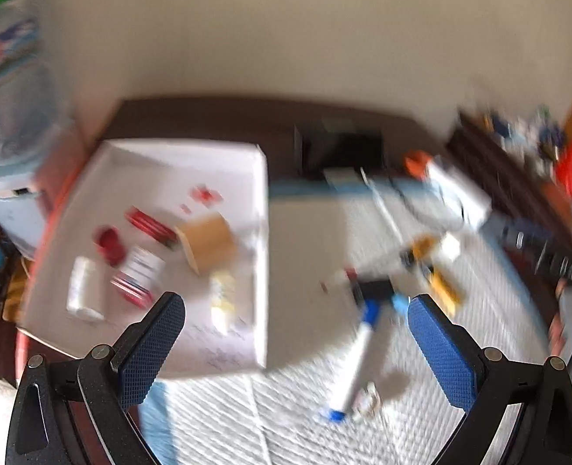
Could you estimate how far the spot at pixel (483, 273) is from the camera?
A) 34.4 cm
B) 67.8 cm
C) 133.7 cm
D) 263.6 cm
A) 34.4 cm
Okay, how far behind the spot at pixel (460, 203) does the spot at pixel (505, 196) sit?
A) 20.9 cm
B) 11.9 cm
A) 20.9 cm
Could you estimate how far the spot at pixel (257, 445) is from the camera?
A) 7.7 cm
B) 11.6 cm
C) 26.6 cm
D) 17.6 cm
D) 17.6 cm
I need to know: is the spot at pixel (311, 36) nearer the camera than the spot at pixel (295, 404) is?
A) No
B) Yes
A) No
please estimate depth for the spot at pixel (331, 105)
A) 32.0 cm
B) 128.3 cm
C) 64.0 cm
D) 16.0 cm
C) 64.0 cm
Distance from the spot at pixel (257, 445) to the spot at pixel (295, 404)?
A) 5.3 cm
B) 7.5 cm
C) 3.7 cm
A) 5.3 cm
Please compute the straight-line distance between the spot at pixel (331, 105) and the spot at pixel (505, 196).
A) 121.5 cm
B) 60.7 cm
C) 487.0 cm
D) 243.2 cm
B) 60.7 cm
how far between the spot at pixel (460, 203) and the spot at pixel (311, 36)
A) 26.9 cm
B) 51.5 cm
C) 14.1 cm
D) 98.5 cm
B) 51.5 cm
